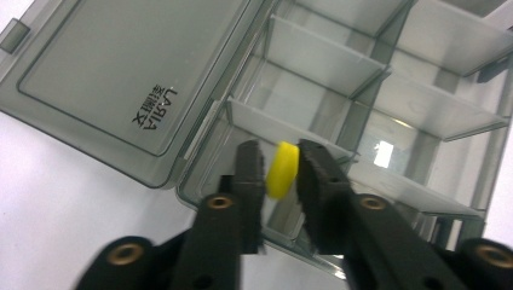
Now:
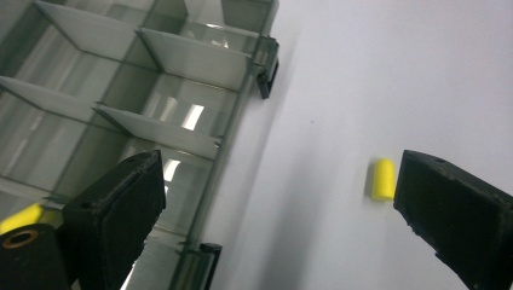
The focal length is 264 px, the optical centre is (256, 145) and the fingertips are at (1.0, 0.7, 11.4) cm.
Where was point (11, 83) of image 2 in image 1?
[292, 28]
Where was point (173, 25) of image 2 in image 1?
out of view
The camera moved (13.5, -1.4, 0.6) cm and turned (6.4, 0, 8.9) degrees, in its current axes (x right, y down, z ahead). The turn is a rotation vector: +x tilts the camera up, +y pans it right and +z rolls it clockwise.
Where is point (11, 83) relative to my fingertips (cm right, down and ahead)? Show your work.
In image 1: (292, 28)
Lens distortion: small
Corrected for the turn = (292, 28) rotated by (-6.4, 0, -8.9) degrees = (275, 58)
Shift in x = 275 - 11 = 264 px
Pixels from centre = 275 - 256 = 19 px
Depth = (focal length · move right - pixels from centre · move ahead) / shift = (264 · 13.5 - 19 · 0.6) / 264 = (3564 - 11.4) / 264 = 3552.6 / 264 = 13.5 cm
Right of the camera ≈ -12.7 cm
Down from the camera ≈ -3.1 cm
Offset = (right, down, depth) - fingertips = (-12.7, -3.1, 13.5) - (1.0, 0.7, 11.4) = (-13.7, -3.8, 2.1) cm
Would the fingertips close on that exact spot? no
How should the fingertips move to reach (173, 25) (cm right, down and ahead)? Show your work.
In image 1: out of view, so can't triangulate
Depth ≈ 17.6 cm
Right of the camera = (x - centre x) · depth / focal length = (173 - 256) · 17.6 / 264 = -5.5 cm
Down from the camera = (y - centre y) · depth / focal length = (25 - 145) · 17.6 / 264 = -8.0 cm
Offset = (right, down, depth) - fingertips = (-5.5, -8.0, 17.6) - (1.0, 0.7, 11.4) = (-6.5, -8.7, 6.2) cm
Would the fingertips close on that exact spot? no
